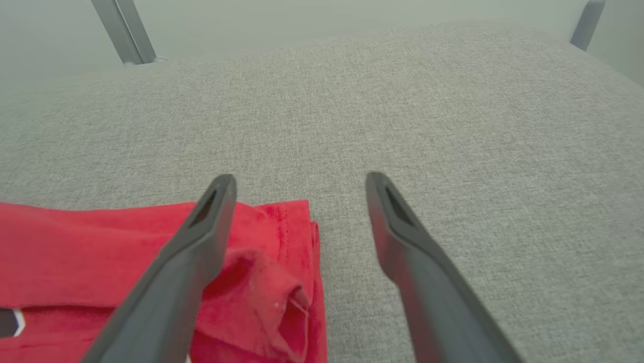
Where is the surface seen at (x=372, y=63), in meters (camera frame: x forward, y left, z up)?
(0.303, -0.047, 0.109)

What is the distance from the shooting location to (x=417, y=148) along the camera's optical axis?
0.217 m

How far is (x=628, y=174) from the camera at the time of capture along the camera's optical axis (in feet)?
0.660

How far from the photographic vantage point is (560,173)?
202 mm

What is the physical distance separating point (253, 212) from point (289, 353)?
2.61 inches

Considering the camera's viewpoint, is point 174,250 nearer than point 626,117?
Yes

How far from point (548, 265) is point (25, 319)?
0.807ft

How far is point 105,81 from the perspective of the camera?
0.321m

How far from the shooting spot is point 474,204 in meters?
0.187

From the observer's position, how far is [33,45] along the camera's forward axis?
579 millimetres

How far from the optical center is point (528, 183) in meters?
0.197

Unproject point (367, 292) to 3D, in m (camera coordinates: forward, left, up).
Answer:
(0.155, -0.020, -0.050)

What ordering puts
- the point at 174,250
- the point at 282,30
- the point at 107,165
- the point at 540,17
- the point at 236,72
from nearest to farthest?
the point at 174,250 < the point at 107,165 < the point at 236,72 < the point at 282,30 < the point at 540,17

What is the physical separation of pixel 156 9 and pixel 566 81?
2.117 feet

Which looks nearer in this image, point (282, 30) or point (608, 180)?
point (608, 180)

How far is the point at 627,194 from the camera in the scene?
191 millimetres

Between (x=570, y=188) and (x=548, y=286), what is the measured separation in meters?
0.067

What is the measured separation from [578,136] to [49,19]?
2.668ft

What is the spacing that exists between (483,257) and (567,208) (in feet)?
0.197

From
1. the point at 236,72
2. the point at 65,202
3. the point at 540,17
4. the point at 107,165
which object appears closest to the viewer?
the point at 65,202

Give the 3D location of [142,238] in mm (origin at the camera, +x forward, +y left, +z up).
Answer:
(158, 89, -29)

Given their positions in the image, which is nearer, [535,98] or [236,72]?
[535,98]

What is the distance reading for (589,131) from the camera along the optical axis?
228 mm
